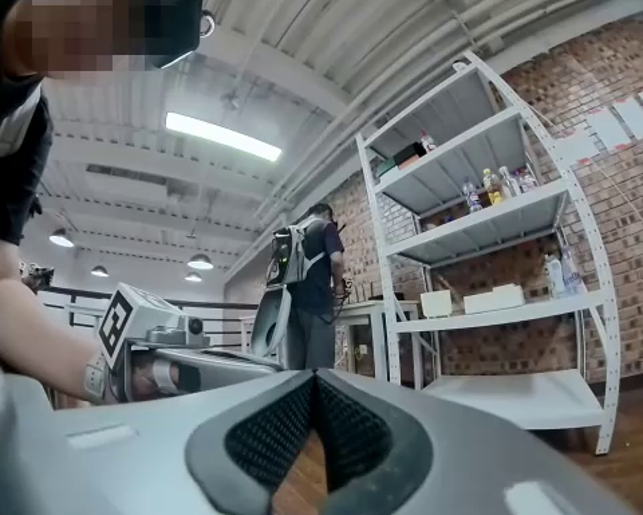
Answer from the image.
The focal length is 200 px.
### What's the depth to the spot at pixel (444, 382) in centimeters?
99.0

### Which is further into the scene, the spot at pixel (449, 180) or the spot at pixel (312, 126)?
spot at pixel (312, 126)

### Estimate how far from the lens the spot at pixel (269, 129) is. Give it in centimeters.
216.2

